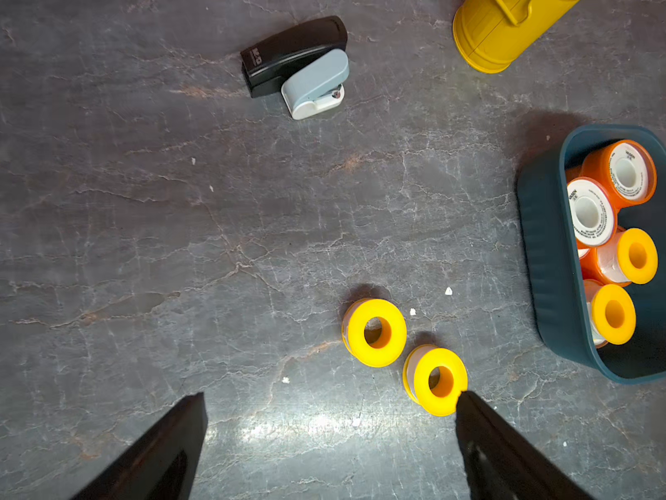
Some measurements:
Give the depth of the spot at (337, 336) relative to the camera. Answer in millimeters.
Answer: Maybe 277mm.
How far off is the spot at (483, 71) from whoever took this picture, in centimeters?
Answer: That's 35.0cm.
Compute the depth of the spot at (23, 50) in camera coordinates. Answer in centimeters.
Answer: 23.7cm, roughly.
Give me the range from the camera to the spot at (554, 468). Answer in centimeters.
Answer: The spot at (554, 468) sits about 6.4cm away.
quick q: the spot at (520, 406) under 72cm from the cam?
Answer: yep
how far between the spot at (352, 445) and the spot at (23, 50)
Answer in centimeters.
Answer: That's roughly 44.4cm.
